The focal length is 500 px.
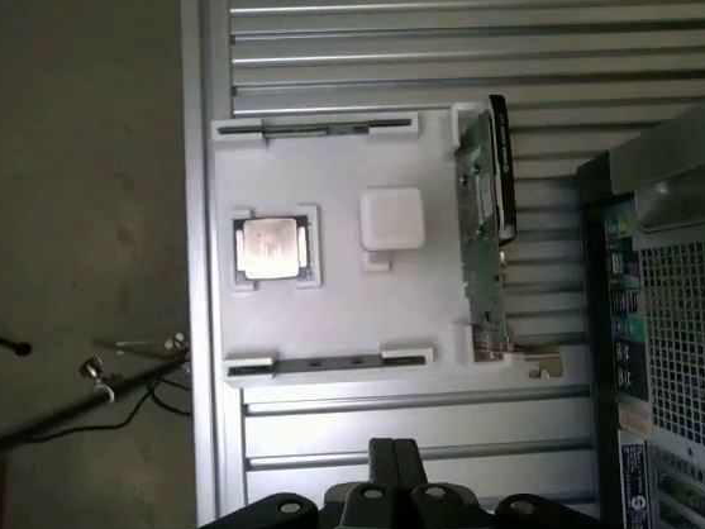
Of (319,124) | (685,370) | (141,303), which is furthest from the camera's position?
(141,303)

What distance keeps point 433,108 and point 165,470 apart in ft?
3.743

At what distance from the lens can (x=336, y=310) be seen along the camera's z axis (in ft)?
1.177

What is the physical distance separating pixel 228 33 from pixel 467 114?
0.637 ft

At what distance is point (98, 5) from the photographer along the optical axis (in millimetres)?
1258

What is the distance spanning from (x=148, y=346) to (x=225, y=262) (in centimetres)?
96.3

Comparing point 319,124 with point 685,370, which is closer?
point 685,370

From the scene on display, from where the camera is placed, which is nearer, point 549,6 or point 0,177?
point 549,6

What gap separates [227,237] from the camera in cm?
35.4

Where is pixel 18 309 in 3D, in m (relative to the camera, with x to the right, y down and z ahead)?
(-0.825, 0.111, 1.222)

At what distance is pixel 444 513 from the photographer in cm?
9.8

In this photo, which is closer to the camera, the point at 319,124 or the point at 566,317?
the point at 319,124

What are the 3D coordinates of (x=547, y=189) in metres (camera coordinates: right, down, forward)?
(0.148, -0.057, 0.376)

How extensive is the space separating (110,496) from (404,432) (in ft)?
3.688

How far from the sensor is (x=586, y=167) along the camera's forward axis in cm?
35.2

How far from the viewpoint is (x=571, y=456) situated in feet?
1.191

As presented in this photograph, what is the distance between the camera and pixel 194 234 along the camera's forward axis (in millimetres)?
369

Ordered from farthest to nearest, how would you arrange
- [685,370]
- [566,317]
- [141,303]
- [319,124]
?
[141,303], [566,317], [319,124], [685,370]

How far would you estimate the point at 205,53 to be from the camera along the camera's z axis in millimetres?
382

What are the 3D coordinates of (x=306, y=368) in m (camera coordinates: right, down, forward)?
(-0.031, 0.071, 0.340)

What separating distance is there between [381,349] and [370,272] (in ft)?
0.183

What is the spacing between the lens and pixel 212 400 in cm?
36.5

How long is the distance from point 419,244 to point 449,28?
0.240 meters
